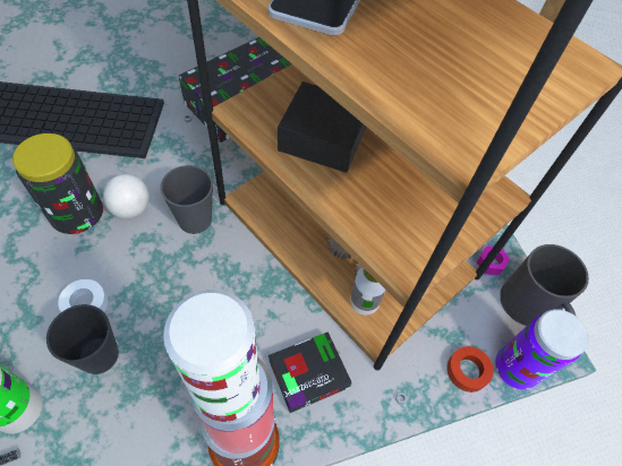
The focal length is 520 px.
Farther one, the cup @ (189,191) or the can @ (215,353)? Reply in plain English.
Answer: The farther one is the cup.
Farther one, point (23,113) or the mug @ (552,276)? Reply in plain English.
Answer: The farther one is point (23,113).
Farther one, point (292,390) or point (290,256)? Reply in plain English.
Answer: The farther one is point (290,256).
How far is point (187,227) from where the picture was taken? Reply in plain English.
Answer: Estimated at 78.1 centimeters.
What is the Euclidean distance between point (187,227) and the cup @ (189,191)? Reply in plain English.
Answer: About 5.7 centimeters.
